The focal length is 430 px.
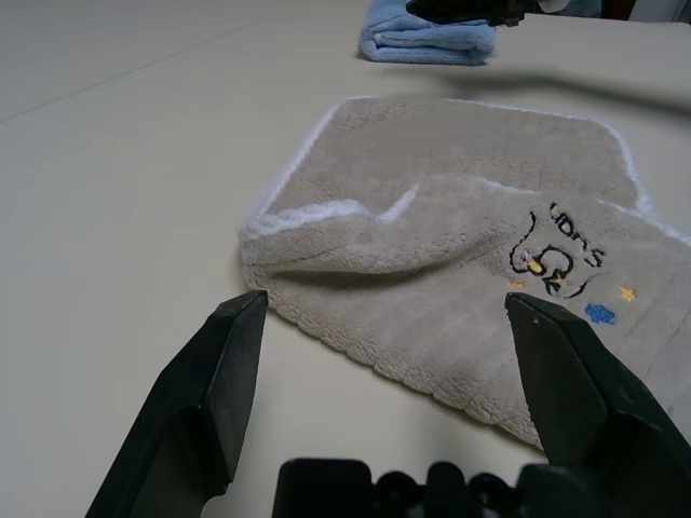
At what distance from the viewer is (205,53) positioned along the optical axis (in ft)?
1.697

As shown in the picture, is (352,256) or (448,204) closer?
(352,256)

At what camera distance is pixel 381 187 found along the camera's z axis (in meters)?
0.285

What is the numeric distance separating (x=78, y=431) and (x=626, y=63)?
613mm

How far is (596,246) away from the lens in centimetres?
22.3

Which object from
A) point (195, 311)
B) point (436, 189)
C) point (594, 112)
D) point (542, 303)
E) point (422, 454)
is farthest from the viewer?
point (594, 112)

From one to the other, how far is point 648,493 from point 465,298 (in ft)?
0.461

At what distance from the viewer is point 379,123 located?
1.175 feet

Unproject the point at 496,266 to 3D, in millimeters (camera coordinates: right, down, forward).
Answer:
(77, 0, 220)

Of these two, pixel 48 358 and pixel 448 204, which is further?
pixel 448 204

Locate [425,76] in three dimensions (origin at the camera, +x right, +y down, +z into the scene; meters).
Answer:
(0.085, -0.206, 0.456)

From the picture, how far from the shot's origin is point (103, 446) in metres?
0.161

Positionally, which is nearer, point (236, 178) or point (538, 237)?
point (538, 237)

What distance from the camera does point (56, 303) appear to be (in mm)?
216

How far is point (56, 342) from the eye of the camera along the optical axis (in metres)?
0.197

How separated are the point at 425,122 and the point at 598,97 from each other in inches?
7.44

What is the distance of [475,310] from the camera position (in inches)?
7.93

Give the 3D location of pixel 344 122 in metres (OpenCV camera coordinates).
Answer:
(-0.002, -0.122, 0.358)

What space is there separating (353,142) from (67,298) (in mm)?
220

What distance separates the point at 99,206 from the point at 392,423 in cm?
23.5

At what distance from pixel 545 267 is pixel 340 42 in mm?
459

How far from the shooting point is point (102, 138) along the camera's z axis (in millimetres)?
350

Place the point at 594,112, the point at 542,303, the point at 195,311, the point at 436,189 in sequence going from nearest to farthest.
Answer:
the point at 542,303 < the point at 195,311 < the point at 436,189 < the point at 594,112
